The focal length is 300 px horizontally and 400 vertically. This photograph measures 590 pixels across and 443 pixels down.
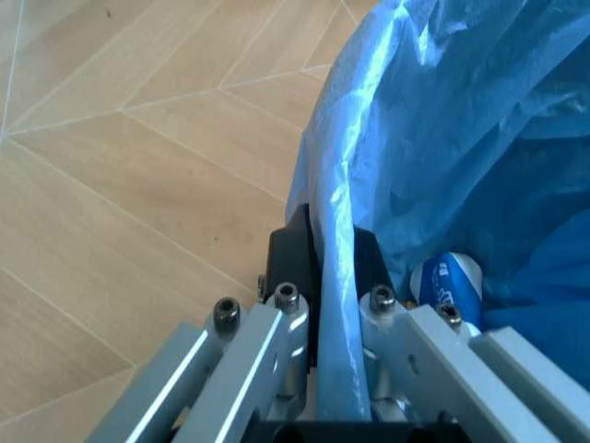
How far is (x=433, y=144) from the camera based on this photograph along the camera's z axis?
193 mm

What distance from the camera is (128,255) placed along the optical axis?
1.550 feet

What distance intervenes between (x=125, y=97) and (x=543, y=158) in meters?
0.69

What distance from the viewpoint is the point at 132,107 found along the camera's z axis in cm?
60.9

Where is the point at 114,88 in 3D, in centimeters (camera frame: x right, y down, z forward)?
(-37.6, -21.5, 63.0)

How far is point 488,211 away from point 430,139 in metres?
0.07

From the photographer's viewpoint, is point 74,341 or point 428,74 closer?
point 428,74

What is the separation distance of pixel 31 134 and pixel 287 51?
0.54 metres

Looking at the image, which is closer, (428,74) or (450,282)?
(428,74)

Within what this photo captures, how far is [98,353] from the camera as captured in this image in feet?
1.34

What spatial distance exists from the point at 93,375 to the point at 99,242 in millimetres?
159

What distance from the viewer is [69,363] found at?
15.75 inches

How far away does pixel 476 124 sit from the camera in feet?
0.60

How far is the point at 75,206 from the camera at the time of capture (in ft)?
1.65

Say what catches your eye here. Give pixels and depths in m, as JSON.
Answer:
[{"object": "light-blue plastic bag", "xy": [460, 138], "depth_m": 0.190}, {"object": "blue-and-white can", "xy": [449, 285], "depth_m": 0.226}]

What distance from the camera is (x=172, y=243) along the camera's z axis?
0.49 metres

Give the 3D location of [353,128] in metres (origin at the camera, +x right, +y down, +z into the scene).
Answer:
(0.021, -0.025, 0.105)

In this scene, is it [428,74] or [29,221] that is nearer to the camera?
[428,74]
